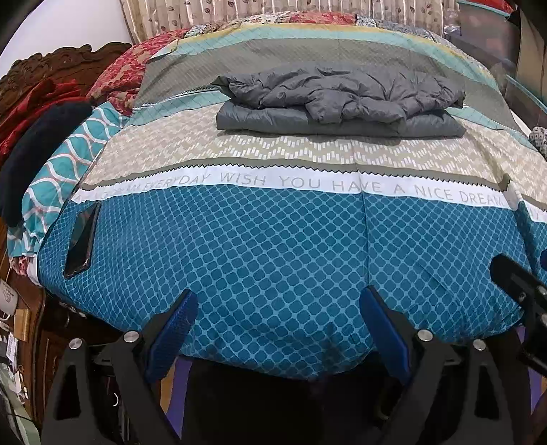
I need to know which of the spot at pixel x=312, y=54 and the spot at pixel x=354, y=152 is farther from the camera.
A. the spot at pixel x=354, y=152
B. the spot at pixel x=312, y=54
B. the spot at pixel x=312, y=54
Can you see whether the spot at pixel x=217, y=48 or the spot at pixel x=241, y=208 is farther from the camera?
A. the spot at pixel x=241, y=208
B. the spot at pixel x=217, y=48
B. the spot at pixel x=217, y=48
What depth does the camera see the spot at pixel x=184, y=71 at?
A. 0.921 m
B. 0.588 m
B. 0.588 m
Estimate how far from the lens the spot at pixel x=451, y=236 is.
A. 0.196 m
B. 0.370 m
A. 0.196 m
What's the camera's distance to the spot at pixel x=266, y=293?
A. 0.328 m
B. 0.196 m
C. 0.070 m
D. 0.117 m
B. 0.196 m
